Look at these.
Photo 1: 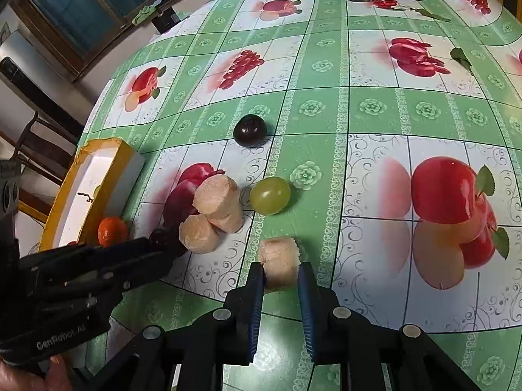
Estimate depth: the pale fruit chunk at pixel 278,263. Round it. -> 11 cm
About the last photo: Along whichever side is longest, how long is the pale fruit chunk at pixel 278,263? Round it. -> 3 cm
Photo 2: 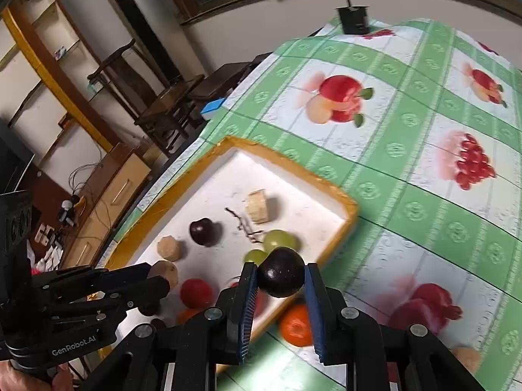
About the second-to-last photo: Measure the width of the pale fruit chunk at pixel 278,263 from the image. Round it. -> 2 cm
